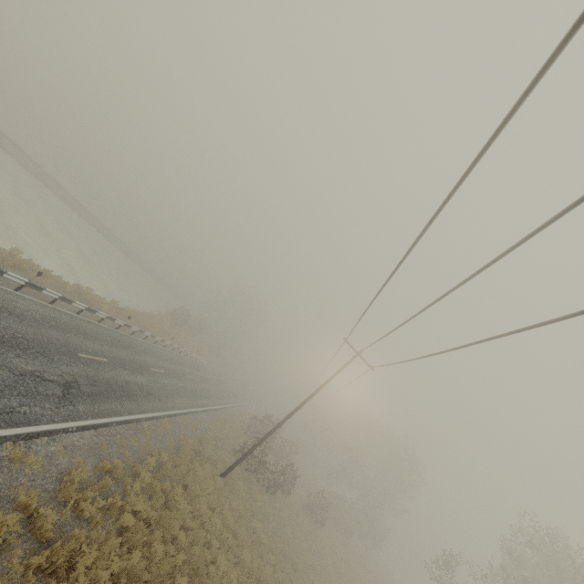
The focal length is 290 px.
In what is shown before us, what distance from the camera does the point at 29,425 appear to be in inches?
345

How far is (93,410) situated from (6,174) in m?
31.4

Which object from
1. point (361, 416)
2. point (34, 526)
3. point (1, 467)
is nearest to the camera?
point (34, 526)

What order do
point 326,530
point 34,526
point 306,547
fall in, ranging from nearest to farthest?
point 34,526, point 306,547, point 326,530

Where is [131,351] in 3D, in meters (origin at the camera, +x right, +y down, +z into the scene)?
(-10.99, 4.10, 20.05)

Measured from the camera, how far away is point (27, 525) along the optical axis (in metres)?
6.93

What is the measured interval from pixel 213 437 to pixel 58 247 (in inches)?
841

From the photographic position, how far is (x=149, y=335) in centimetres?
2444

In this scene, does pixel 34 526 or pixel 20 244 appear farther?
pixel 20 244

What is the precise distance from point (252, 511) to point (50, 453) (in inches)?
559

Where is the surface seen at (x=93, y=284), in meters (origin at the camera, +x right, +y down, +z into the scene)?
(-17.97, -0.70, 26.44)

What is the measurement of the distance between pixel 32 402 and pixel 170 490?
23.0ft

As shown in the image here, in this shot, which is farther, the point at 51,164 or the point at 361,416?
the point at 51,164

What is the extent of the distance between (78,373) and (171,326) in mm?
26304

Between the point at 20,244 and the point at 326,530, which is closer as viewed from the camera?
the point at 20,244

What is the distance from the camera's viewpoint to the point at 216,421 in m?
26.5

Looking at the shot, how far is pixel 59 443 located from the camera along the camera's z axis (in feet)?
31.0

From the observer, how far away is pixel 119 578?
7828 mm
